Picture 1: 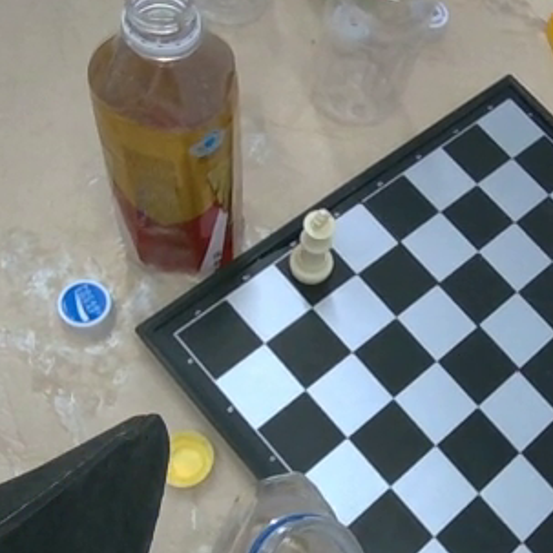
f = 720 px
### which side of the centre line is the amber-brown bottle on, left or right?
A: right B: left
B: left

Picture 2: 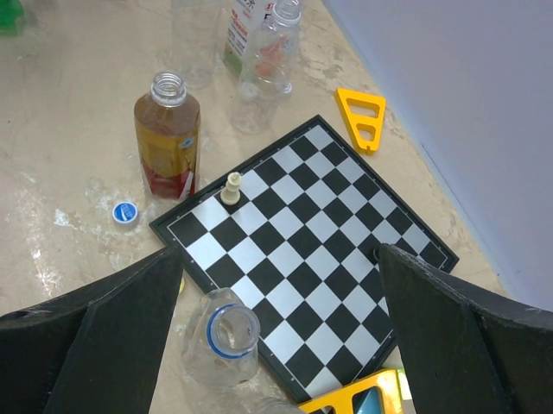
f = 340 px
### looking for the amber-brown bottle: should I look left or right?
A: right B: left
B: left

